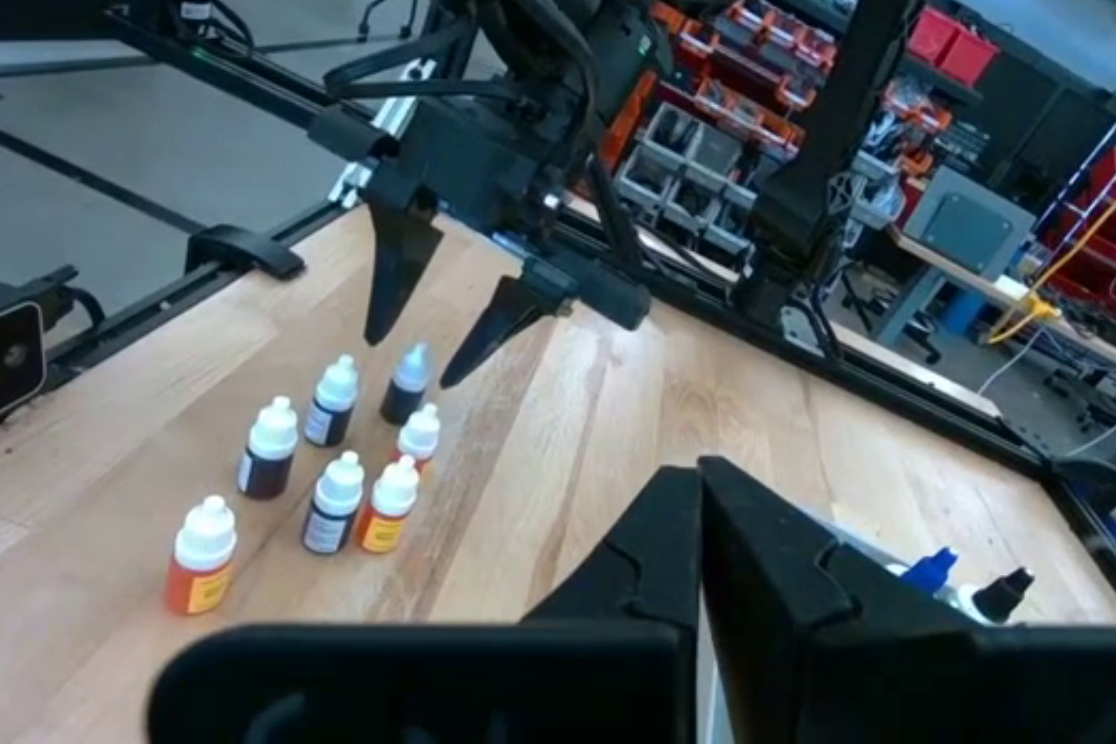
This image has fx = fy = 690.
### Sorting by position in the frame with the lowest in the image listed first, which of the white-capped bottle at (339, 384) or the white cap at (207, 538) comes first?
The white cap

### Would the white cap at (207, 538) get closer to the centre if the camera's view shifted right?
No

